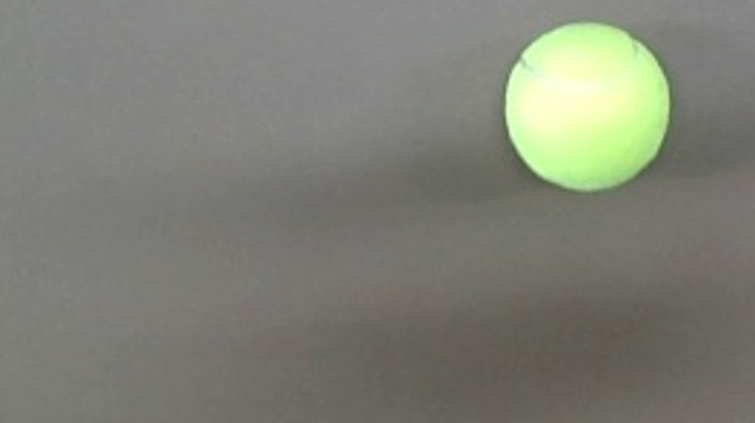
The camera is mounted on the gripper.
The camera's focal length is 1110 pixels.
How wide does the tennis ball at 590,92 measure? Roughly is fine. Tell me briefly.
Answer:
My estimate is 63 mm.
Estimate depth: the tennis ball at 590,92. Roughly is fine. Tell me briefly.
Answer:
About 432 mm from the camera.
